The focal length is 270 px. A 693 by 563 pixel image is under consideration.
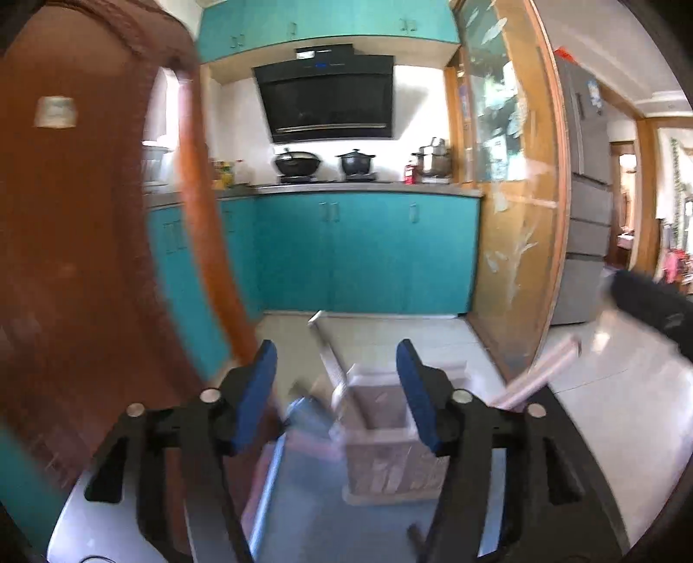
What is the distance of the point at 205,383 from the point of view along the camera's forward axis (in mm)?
200

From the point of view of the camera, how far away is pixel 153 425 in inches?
2.45

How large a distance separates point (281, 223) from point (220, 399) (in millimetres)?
1478

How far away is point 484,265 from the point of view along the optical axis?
1330mm

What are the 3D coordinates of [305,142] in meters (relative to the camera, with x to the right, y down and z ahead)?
(-0.221, -0.998, 1.758)

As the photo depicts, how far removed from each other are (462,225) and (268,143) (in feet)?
4.866

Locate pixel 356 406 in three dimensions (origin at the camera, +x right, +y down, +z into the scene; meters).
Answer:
(0.020, 0.124, 0.241)

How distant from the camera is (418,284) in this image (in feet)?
4.944

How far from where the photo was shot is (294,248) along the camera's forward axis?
4.995 feet

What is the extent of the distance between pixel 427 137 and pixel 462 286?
1.101m

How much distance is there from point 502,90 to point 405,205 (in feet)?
2.785

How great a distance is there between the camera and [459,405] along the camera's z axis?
0.229ft

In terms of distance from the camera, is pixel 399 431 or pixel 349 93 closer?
pixel 399 431

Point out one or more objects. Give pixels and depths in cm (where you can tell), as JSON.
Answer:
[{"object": "shiny grey table", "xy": [303, 498], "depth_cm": 23.4}, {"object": "big brown wooden chair", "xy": [86, 243]}]

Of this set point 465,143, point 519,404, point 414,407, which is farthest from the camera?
point 465,143

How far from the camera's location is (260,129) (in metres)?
1.765

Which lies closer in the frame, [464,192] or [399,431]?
[399,431]

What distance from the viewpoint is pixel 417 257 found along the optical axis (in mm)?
1454
